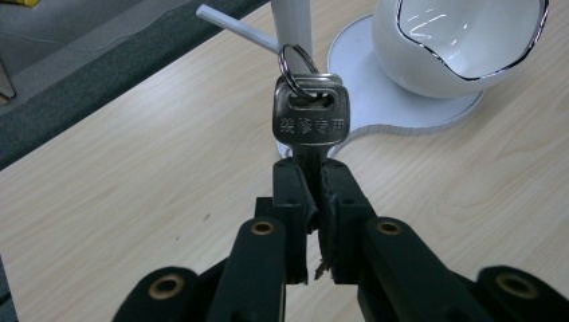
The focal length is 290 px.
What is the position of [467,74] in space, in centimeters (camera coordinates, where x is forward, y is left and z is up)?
(28.8, -18.2, 8.6)

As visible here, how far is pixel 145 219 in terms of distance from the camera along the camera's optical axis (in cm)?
28.0

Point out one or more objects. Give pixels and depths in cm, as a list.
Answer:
- key [309, 121]: 11.0 cm

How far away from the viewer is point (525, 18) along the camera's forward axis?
0.252 meters

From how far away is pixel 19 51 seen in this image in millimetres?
1054

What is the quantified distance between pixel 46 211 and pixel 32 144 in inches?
31.41

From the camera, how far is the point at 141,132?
323 mm

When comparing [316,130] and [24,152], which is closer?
[316,130]

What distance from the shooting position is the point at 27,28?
3.607 feet

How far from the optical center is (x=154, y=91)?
1.132 ft

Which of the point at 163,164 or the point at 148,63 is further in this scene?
the point at 148,63

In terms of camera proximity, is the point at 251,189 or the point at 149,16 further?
the point at 149,16

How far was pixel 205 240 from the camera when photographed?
26.6 cm

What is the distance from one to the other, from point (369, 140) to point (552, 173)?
16.7cm

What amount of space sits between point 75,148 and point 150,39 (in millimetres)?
845

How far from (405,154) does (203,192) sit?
205mm

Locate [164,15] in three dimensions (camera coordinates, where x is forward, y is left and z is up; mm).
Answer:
(1058, 440, 534)

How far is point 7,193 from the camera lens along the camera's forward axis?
0.306 m
